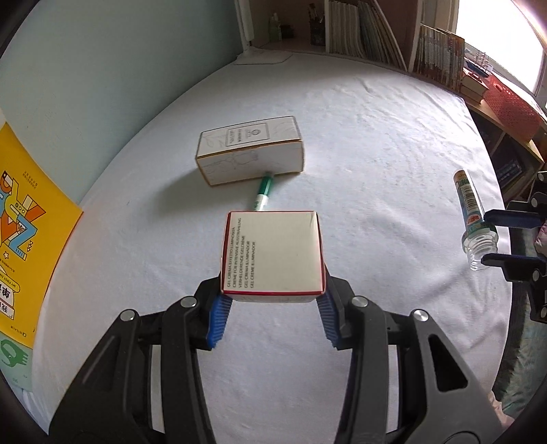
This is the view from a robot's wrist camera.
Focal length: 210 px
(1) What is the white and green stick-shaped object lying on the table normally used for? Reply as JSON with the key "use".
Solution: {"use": "writing or drawing"}
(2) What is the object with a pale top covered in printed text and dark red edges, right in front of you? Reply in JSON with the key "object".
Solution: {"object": "box"}
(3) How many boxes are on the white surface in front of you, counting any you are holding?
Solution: Two boxes
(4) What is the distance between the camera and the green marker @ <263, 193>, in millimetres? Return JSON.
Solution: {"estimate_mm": 214}
